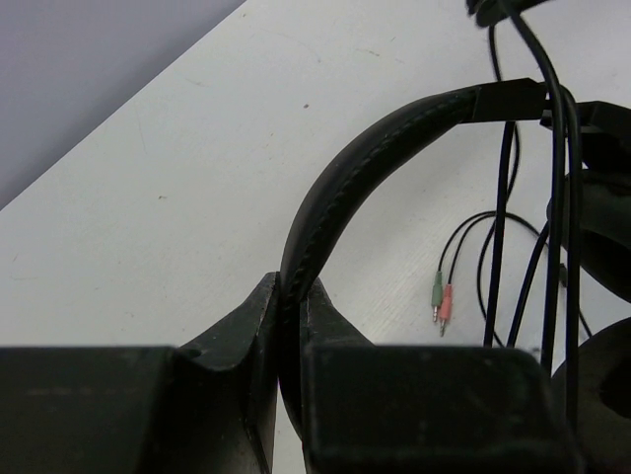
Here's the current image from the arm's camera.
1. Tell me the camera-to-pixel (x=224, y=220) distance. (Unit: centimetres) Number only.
43.7
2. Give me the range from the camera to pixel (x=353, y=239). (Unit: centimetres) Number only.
40.2
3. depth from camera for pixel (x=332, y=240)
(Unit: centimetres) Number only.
11.8
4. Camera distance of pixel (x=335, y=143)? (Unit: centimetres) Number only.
45.3
